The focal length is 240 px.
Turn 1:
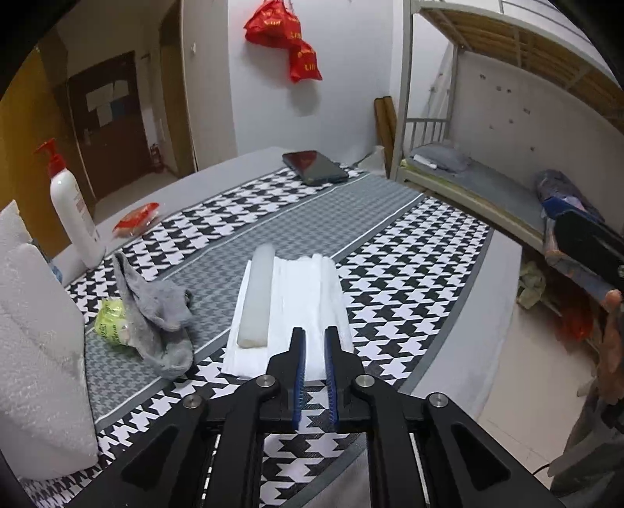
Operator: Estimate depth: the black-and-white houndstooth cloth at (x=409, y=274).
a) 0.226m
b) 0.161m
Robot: a
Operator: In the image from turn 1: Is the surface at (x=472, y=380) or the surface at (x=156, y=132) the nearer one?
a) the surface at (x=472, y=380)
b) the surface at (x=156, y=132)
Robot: a
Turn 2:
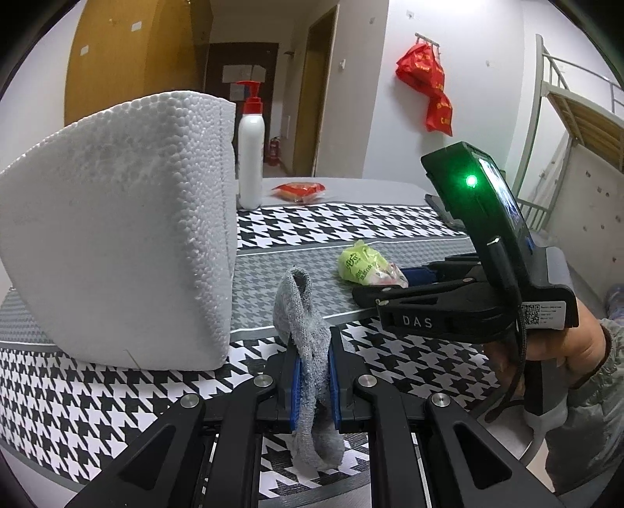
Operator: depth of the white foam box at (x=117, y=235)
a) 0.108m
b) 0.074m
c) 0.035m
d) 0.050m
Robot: b
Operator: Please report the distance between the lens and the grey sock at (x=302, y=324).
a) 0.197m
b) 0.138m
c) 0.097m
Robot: c
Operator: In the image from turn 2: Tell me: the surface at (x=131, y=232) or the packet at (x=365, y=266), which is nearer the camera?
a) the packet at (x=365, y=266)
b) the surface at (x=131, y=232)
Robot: b
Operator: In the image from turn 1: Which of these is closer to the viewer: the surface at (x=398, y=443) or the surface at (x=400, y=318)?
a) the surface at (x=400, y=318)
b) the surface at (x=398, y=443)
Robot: b
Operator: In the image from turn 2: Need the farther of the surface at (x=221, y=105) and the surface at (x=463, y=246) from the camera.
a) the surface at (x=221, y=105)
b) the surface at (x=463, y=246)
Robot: b
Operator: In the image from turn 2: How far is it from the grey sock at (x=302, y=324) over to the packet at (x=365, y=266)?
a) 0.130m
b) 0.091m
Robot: a
